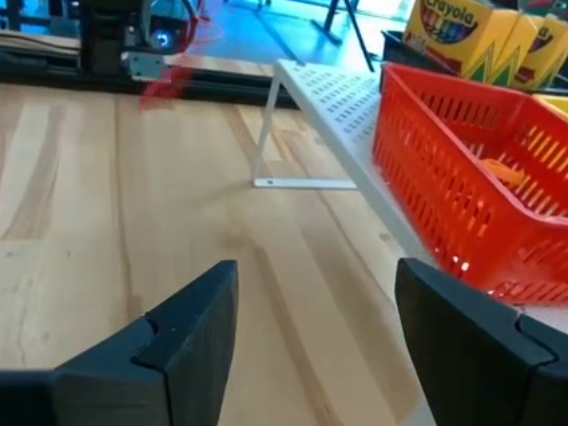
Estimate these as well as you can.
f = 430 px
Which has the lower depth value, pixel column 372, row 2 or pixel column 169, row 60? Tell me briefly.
Looks like pixel column 169, row 60.
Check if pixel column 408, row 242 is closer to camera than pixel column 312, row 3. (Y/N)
Y
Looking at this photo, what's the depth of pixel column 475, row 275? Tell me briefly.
Somewhere near 17.8 cm.
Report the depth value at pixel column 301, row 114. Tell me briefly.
The depth is 65.8 cm.
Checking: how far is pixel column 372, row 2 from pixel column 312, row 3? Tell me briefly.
Around 60.6 cm.
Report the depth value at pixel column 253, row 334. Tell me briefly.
Depth: 31.9 cm.
